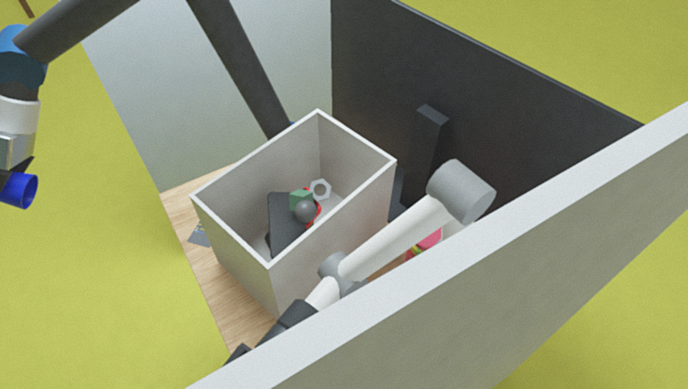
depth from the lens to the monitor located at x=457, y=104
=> That's 71.8 cm.
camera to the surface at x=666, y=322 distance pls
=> The depth is 165.6 cm.
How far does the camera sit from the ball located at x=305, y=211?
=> The camera is 75.0 cm from the ball located at x=305, y=211.
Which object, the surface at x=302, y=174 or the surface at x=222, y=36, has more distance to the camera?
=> I think the surface at x=302, y=174.
